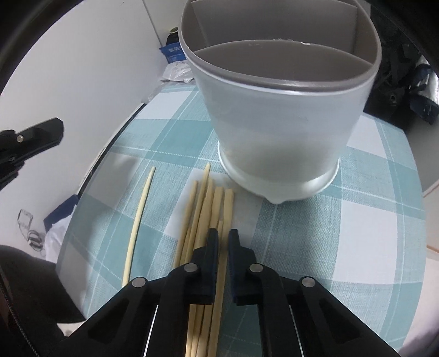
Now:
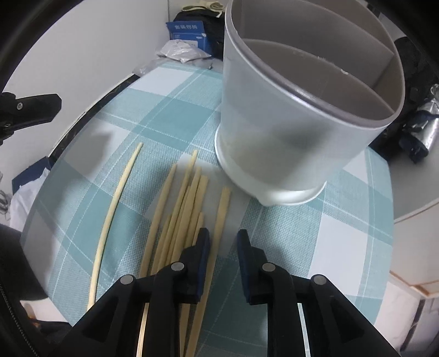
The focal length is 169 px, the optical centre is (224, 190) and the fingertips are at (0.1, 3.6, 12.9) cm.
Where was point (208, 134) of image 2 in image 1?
[214, 146]
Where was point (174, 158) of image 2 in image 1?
[185, 175]
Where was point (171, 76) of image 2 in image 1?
[172, 99]
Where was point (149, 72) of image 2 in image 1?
[152, 99]
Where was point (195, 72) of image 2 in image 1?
[193, 90]
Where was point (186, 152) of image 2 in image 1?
[195, 167]
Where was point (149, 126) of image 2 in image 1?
[159, 150]
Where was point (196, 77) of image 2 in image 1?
[195, 94]
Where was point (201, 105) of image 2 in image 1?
[203, 120]
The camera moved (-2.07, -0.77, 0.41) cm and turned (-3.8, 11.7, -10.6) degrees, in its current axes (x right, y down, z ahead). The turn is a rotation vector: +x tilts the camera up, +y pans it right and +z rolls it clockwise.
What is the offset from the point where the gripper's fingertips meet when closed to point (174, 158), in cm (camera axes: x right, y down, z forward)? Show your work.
In image 1: (185, 175)
Lens distortion: small
Corrected for the turn = (185, 175) rotated by (3.8, -11.7, 10.6) degrees = (151, 151)
Disparity in x = 151 - 174 = -23 px
Pixels from centre = 151 - 224 = -73 px
Depth = (focal length * move right - pixels from centre * move ahead) / disparity = (169 * (-2.07) - (-73) * 0.41) / (-23) = (-349.83 - (-29.93)) / (-23) = -319.9 / (-23) = 13.9 cm
Right of the camera ~ -4.3 cm
Down from the camera ~ -2.7 cm
Offset = (right, down, depth) - fingertips = (-4.3, -2.7, 13.9) - (0.1, 3.6, 12.9) = (-4.4, -6.3, 1.0) cm
Would closing now pinch that exact spot? no
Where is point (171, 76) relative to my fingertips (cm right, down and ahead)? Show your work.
In image 1: (172, 99)
Lens distortion: too large to triangulate
Depth ~ 19.5 cm
Right of the camera ~ -7.5 cm
Down from the camera ~ -16.4 cm
Offset = (right, down, depth) - fingertips = (-7.5, -16.4, 19.5) - (0.1, 3.6, 12.9) = (-7.6, -20.0, 6.6) cm
Would closing now pinch that exact spot? no
